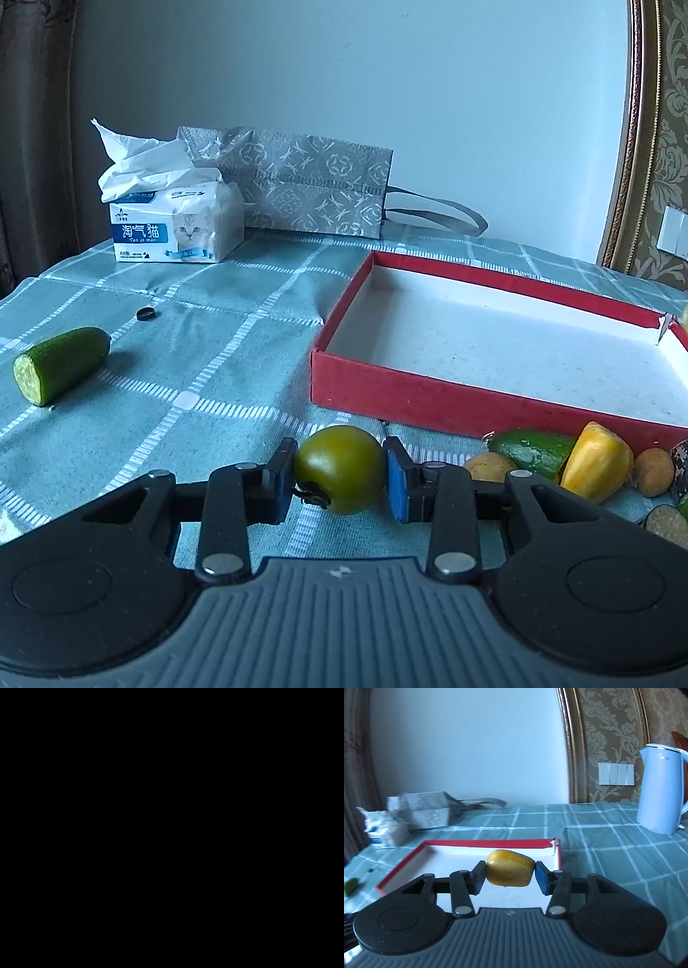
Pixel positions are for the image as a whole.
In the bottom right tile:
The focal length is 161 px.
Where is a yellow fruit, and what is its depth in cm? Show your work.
Pixel: (510, 868)
Edge pixels: (486, 864), (533, 873)
Apparent size = sqrt((533 - 486)^2 + (873 - 864)^2) = 48 px
Actual size ≈ 3.9 cm
Distance from the camera = focal length * actual size / apparent size = 161 * 3.9 / 48 = 13.1 cm
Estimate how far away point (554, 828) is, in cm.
40.3
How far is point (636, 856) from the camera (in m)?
0.24
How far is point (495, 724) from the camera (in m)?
0.60
